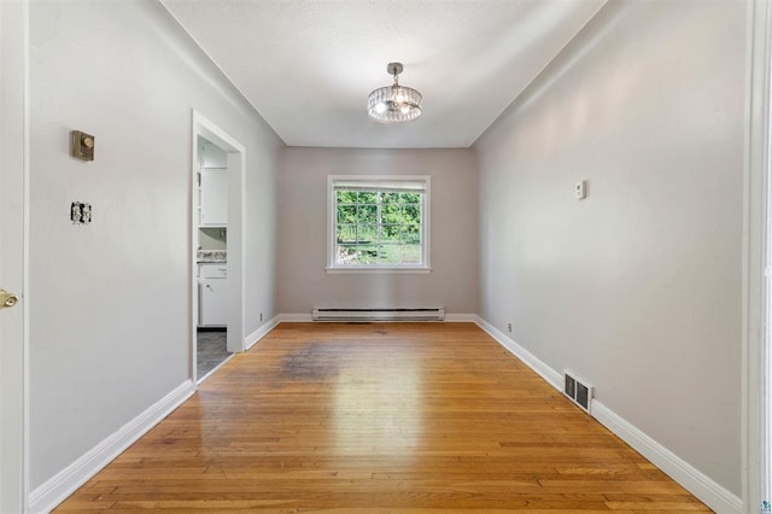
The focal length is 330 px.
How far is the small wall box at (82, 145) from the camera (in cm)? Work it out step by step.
Endpoints: (82, 131), (82, 160)
True size ≈ 13.9 cm
Size in pixels = 160 − 131 = 29 px
Depth = focal length × true size ÷ size in pixels = 330 × 13.9 ÷ 29 = 158.2 cm
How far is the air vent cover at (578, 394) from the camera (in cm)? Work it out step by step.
Endpoints: (565, 370), (590, 413)
True size ≈ 35.7 cm
Size in pixels = √((590 − 565)² + (413 − 370)²) = 50 px
Depth = focal length × true size ÷ size in pixels = 330 × 35.7 ÷ 50 = 235.6 cm
